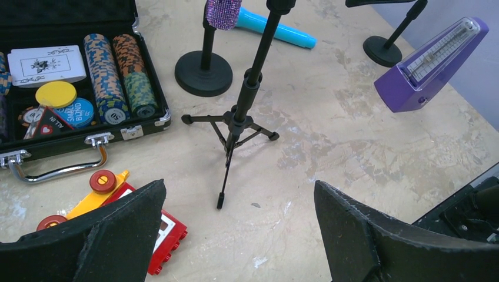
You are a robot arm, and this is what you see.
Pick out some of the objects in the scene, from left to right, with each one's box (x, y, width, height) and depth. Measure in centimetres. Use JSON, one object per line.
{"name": "playing card deck", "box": [0, 0, 171, 168], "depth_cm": 40.8}
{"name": "poker chip", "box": [0, 95, 9, 48], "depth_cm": 31.7}
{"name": "black poker chip case", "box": [0, 0, 171, 183], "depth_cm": 39.6}
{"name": "poker chip", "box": [18, 106, 24, 21], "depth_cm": 35.1}
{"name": "poker chip", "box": [35, 81, 41, 28], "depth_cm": 36.8}
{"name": "poker chip", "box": [55, 98, 39, 31], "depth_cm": 37.0}
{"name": "poker chip", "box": [84, 33, 46, 92], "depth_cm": 36.4}
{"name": "red toy block", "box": [102, 182, 86, 93], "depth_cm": 30.6}
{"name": "poker chip", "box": [112, 34, 47, 84], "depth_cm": 37.8}
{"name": "black microphone stand", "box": [175, 5, 58, 92], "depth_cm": 47.2}
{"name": "black tripod stand", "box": [182, 0, 114, 210], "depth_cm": 33.1}
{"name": "blue microphone", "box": [236, 7, 81, 42], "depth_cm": 57.1}
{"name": "black microphone stand", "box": [363, 0, 65, 68], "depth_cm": 66.4}
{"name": "purple metronome", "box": [374, 17, 115, 95], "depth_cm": 52.9}

